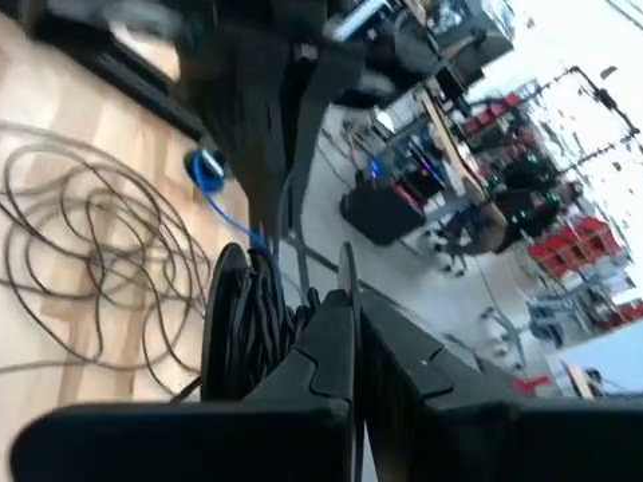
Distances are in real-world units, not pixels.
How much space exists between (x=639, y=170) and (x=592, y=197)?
1.347ft

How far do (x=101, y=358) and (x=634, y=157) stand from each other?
461.5 cm

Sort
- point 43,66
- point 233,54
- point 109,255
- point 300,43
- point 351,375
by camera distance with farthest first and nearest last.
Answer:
1. point 43,66
2. point 109,255
3. point 300,43
4. point 233,54
5. point 351,375

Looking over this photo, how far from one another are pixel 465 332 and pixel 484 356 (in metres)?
0.293

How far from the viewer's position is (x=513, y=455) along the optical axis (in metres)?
0.037

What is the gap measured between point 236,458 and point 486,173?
3.682 metres

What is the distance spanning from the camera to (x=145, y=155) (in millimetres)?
514

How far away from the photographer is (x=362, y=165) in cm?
362.8

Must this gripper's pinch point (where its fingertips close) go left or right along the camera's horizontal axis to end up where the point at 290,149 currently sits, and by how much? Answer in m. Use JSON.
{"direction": "left", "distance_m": 0.021}

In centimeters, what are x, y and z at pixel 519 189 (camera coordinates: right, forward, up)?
(151.7, 335.6, 39.8)

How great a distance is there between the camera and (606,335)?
397.1cm

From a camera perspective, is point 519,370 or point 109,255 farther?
point 519,370

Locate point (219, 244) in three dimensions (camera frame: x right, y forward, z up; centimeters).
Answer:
(-12.9, 53.9, -0.4)

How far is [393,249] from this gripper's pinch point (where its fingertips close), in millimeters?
3249

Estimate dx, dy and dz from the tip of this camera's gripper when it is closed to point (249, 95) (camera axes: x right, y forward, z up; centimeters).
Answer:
(-3.6, 6.5, 7.7)

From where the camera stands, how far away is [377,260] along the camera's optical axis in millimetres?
2976

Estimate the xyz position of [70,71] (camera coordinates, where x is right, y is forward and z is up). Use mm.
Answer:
(-288, 482, 195)

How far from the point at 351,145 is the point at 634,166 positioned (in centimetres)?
250.0

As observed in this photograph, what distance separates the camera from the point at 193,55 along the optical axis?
0.554ft

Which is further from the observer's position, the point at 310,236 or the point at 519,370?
the point at 519,370

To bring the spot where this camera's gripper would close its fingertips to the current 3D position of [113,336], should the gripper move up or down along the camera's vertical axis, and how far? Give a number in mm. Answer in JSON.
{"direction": "down", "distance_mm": 65}

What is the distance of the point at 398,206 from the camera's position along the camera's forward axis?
9.490 ft

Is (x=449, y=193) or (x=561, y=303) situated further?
(x=561, y=303)

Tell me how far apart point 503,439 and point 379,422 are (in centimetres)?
4.2

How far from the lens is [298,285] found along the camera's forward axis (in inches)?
81.80

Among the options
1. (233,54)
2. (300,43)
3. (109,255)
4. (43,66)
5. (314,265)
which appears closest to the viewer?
(233,54)

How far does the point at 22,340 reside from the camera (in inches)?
12.24
